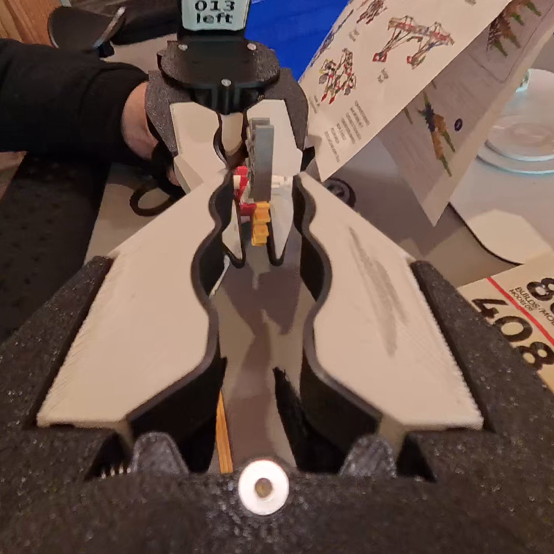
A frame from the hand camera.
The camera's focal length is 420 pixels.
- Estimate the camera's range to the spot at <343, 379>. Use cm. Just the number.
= 7.3
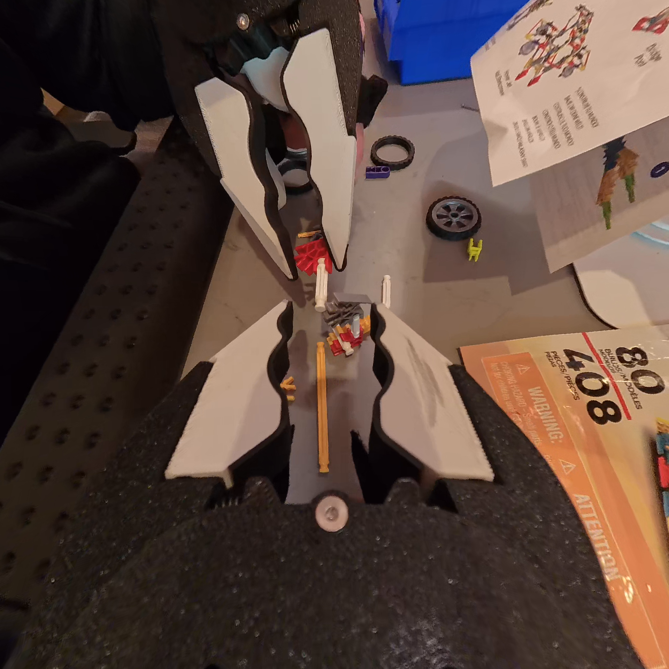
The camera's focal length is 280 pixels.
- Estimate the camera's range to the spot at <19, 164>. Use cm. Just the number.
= 20.9
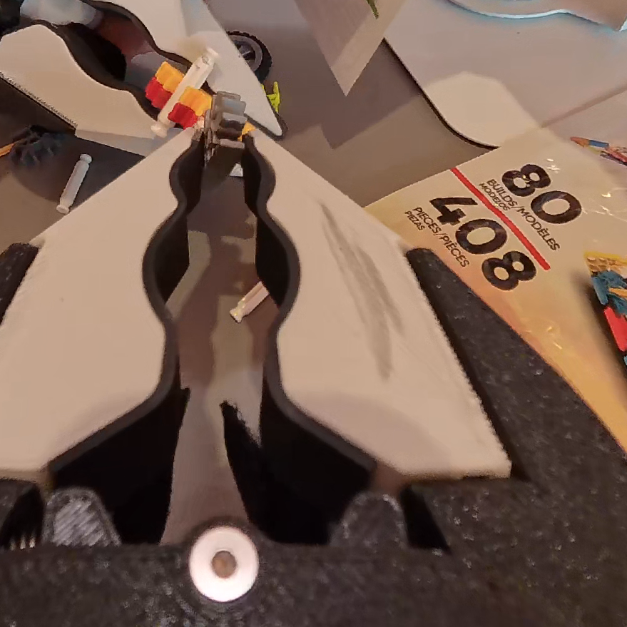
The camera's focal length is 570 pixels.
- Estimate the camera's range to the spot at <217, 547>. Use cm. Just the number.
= 5.9
